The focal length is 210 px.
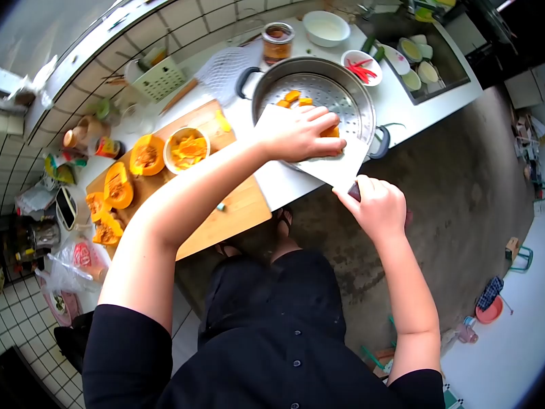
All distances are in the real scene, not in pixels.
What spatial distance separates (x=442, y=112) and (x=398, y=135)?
10.57 inches

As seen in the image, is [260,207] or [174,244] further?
[260,207]

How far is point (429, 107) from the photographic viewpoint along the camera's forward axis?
1.738 ft

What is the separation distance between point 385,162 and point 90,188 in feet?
5.594

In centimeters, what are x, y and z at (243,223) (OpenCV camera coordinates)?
(-7.4, 5.0, 53.8)

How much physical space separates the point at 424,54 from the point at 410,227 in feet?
3.820

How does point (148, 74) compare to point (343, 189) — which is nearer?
point (343, 189)

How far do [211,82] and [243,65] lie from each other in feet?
0.343

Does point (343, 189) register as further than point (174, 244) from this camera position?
Yes

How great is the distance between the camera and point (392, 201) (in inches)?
10.43

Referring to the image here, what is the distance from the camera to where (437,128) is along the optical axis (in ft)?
3.284

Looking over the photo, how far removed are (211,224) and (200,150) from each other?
0.194 meters

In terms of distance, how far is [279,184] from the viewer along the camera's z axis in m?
0.541

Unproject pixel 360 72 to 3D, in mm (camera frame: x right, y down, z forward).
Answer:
(258, -383, 482)

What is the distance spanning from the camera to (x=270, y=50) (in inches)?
17.13

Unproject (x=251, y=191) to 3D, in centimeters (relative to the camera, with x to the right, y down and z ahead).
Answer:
(-5.2, -3.3, 53.0)

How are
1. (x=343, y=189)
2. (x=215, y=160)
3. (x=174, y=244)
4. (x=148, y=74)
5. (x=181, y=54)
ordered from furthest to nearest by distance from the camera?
(x=181, y=54), (x=148, y=74), (x=343, y=189), (x=215, y=160), (x=174, y=244)

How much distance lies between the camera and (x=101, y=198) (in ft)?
1.543

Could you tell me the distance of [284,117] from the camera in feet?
1.048

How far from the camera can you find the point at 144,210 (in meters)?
0.235

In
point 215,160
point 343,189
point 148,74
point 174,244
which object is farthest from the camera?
point 148,74

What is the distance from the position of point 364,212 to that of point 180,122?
522mm

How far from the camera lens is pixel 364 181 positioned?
0.302m
